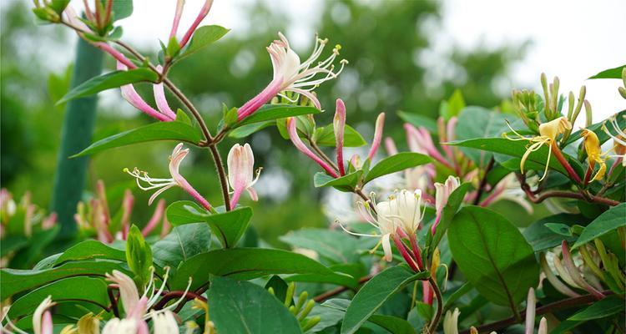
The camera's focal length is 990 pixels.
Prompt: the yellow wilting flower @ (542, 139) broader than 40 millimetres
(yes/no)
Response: no

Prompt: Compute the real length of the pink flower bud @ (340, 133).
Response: 31 millimetres

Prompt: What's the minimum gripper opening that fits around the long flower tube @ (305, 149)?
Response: 3 millimetres

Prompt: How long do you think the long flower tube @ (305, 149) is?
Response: 31 millimetres

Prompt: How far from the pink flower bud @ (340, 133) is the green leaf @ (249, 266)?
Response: 67 millimetres

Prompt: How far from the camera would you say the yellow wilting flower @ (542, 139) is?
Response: 386 millimetres

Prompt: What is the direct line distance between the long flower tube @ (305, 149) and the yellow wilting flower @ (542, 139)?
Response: 96 millimetres

